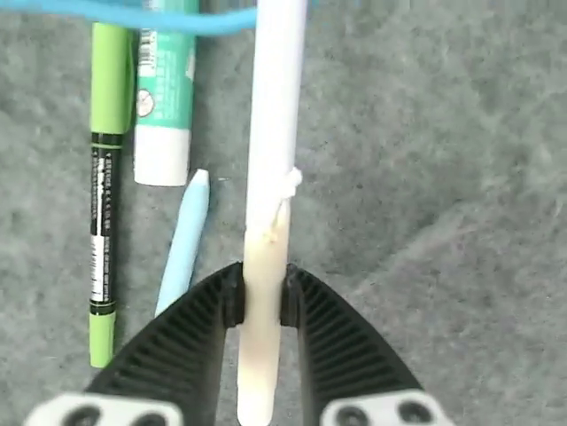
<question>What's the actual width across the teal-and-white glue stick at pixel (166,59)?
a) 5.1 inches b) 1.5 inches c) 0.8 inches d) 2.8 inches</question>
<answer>c</answer>
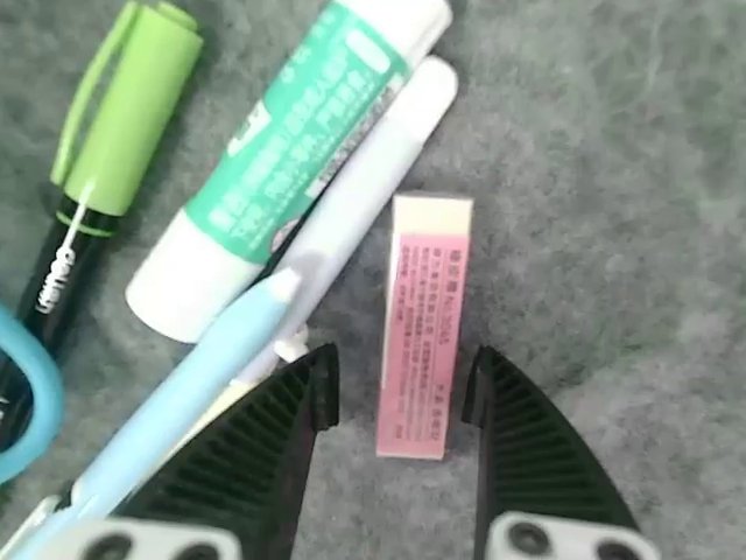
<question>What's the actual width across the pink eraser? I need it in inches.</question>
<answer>0.6 inches</answer>
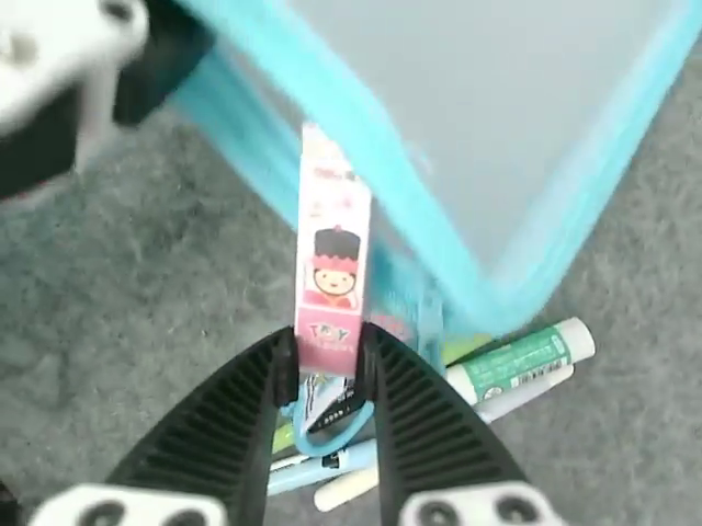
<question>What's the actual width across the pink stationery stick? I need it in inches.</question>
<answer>0.7 inches</answer>
